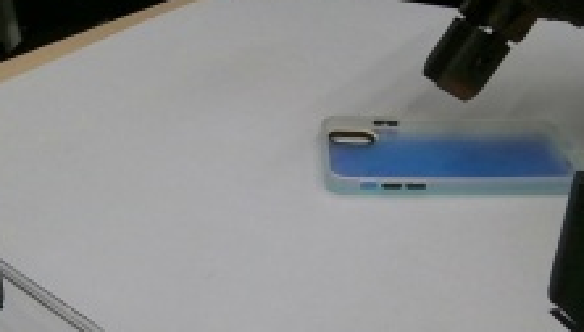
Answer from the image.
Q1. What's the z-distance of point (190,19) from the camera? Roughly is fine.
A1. 24 inches

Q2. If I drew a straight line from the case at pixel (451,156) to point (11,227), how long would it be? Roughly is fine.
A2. 10 inches

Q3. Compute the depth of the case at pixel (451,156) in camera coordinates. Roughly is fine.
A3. 14 inches

